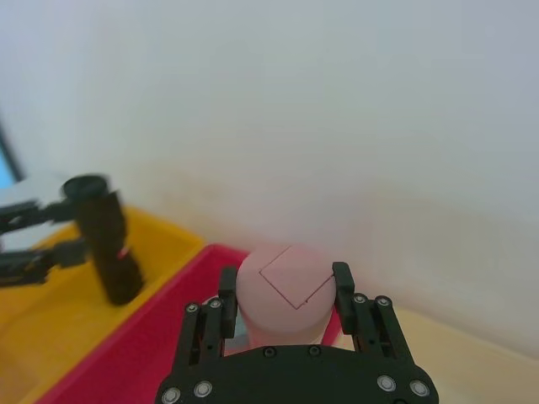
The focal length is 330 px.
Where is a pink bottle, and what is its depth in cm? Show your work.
Location: (285, 285)
Endpoints: (238, 298), (334, 290)
Size in pixels = √((334 − 238)² + (298 − 290)²) = 96 px
Physical size ≈ 4.6 cm
Distance = focal length × physical size / size in pixels = 330 × 4.6 / 96 = 15.8 cm
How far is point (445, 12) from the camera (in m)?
0.221
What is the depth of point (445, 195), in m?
0.292
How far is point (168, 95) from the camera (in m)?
0.404
